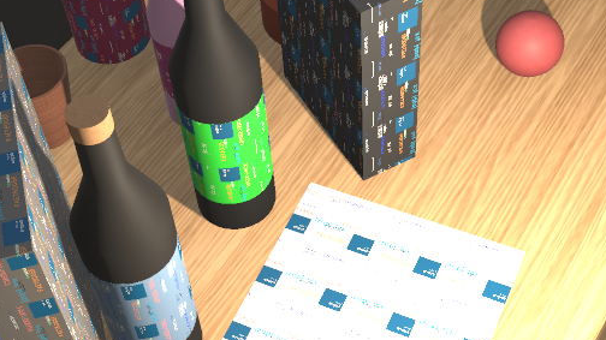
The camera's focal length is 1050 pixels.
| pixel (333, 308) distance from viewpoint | 37 inches |
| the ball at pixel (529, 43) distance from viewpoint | 41 inches |
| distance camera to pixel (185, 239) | 39 inches |
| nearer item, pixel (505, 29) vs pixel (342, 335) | pixel (342, 335) |
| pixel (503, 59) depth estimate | 42 inches |
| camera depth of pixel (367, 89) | 36 inches |
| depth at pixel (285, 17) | 40 inches |
